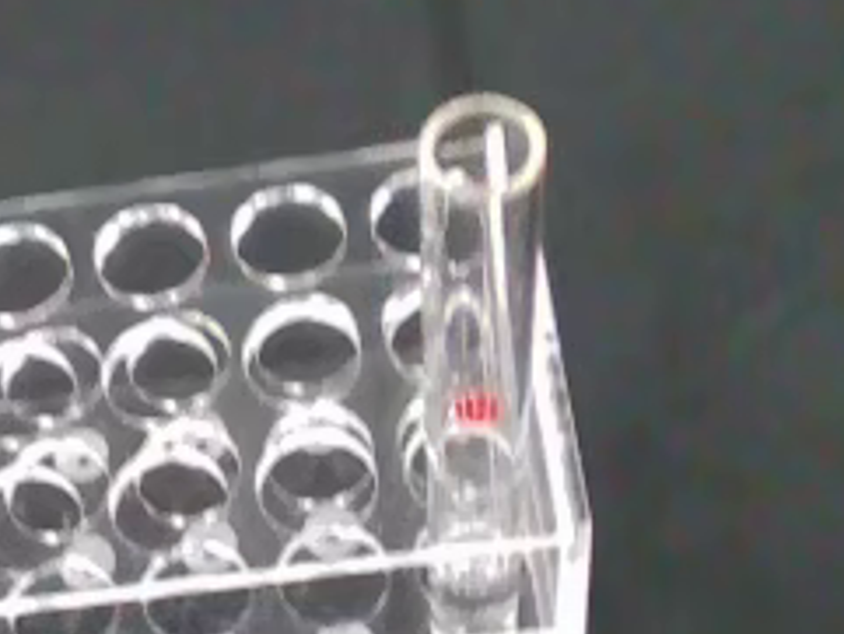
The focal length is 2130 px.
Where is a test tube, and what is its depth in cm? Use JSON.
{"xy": [478, 141], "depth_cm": 28.4}
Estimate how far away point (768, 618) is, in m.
0.40
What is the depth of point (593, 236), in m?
0.44
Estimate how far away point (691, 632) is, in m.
0.40
